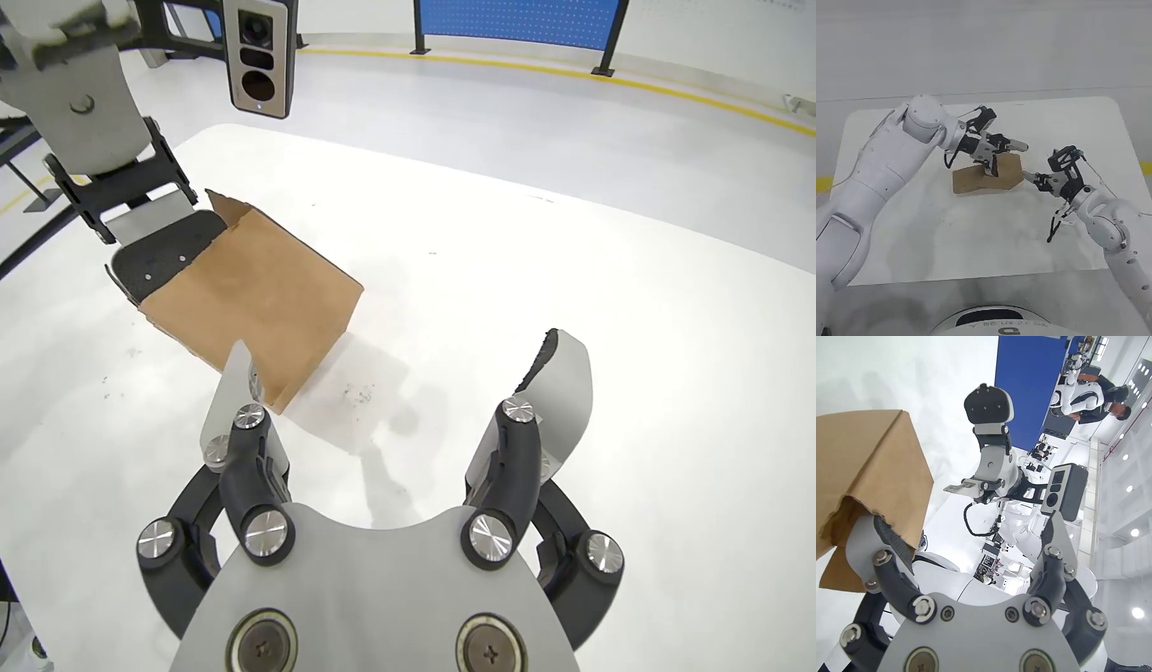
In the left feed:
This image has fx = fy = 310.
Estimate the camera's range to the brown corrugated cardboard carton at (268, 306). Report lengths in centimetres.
17.0cm
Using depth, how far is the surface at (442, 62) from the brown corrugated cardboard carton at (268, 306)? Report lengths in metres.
2.985m
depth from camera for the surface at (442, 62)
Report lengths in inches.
88.5in
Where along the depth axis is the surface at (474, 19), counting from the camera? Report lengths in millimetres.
2120mm
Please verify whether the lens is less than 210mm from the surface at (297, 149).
No
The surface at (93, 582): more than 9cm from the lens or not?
Yes
